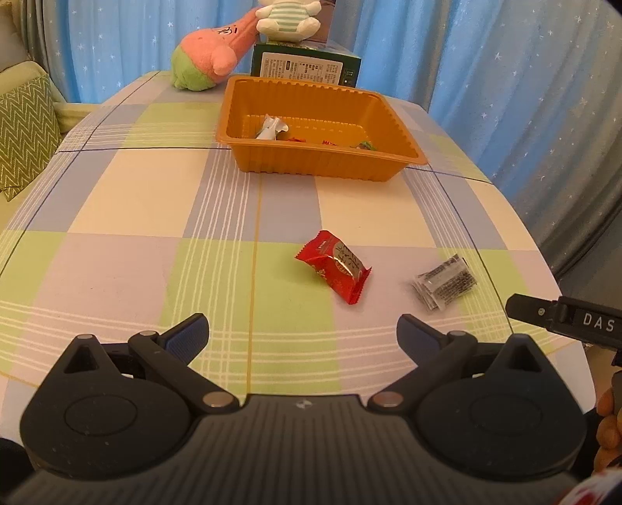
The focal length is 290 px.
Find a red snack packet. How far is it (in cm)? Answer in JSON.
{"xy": [344, 272], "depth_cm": 24.9}
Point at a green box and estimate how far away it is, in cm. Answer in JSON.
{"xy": [314, 62], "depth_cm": 46.0}
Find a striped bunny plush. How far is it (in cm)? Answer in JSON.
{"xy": [283, 20], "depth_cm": 41.3}
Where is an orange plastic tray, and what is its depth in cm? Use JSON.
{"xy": [344, 116], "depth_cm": 48.3}
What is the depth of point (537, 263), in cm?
35.4
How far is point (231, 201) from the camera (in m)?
0.32
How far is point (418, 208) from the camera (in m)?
0.38
